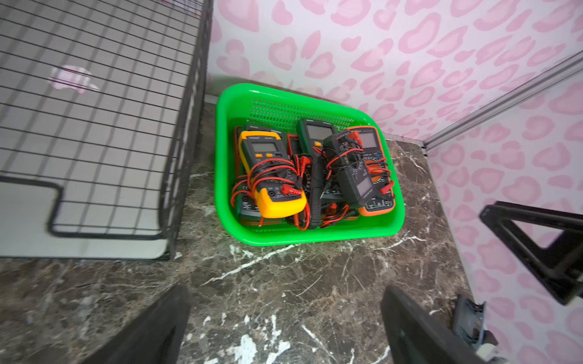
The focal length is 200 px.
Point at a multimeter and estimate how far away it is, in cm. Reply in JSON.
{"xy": [379, 205], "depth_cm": 39.5}
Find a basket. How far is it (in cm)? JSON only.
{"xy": [250, 104], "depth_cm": 37.3}
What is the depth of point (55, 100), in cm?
14.6
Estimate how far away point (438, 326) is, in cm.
6.9
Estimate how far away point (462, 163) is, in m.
0.680
